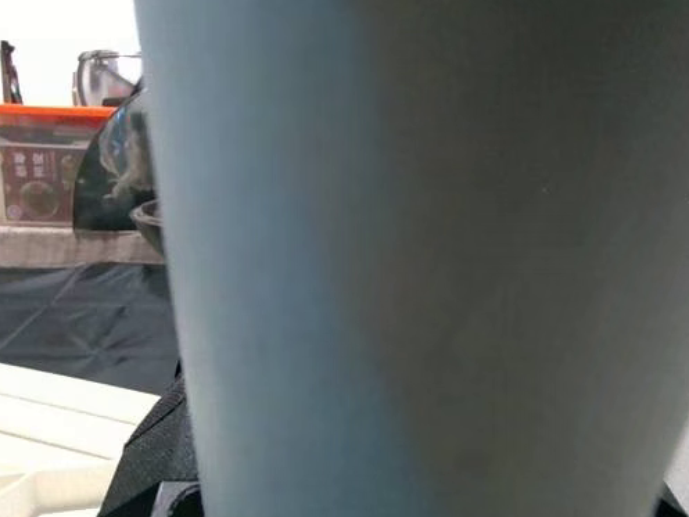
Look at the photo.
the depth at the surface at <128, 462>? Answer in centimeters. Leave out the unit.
7.4
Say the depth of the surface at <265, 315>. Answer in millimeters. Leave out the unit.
53
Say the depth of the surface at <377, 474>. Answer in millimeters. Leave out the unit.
56
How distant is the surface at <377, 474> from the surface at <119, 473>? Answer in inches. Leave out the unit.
1.5
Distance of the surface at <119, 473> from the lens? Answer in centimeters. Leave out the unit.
7.3
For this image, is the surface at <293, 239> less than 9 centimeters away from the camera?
Yes.
